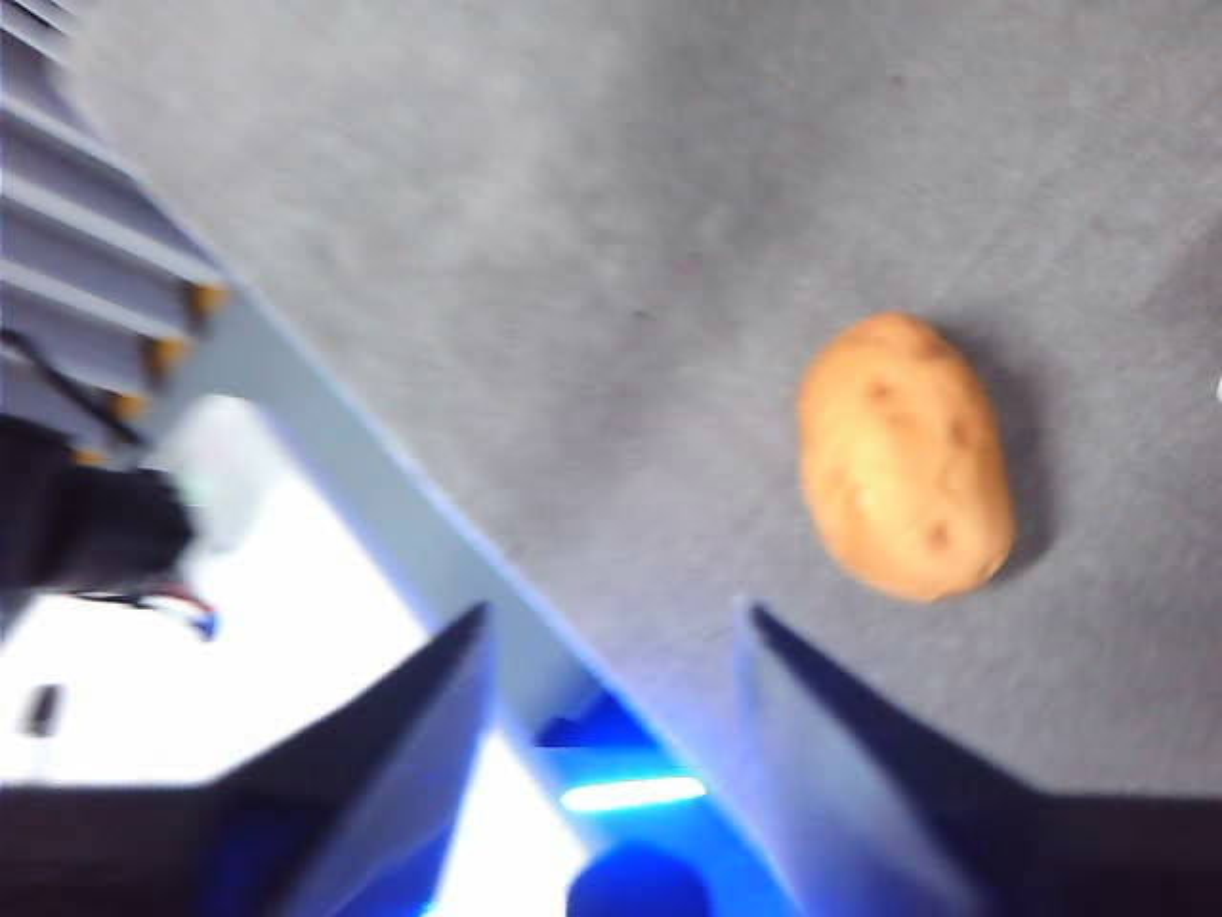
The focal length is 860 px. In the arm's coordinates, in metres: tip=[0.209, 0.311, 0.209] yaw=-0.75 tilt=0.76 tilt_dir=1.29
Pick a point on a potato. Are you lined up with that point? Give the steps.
Potato: at (907, 459)
Spot straight below the gripper: (840, 676)
Error right in the picture: about 0.034 m
Error up in the picture: about 0.062 m
Picture right, in the arm's axes = (cos(yaw), sin(yaw)) = (cos(-0.75), sin(-0.75)) = (0.732, -0.682)
Picture up, in the arm's axes = (-sin(yaw), cos(yaw)) = (0.682, 0.732)
Move = error right * picture right + error up * picture up = 0.034 * (0.732, -0.682) + 0.062 * (0.682, 0.732) = (0.067, 0.022) m
New position = tip + move = (0.209, 0.311) + (0.067, 0.022) = (0.276, 0.333) m
Distance to move = sqrt(0.067^2 + 0.022^2) = 0.071 m
Lined up (within 0.02 m)? 0.071 >= 0.02, so no
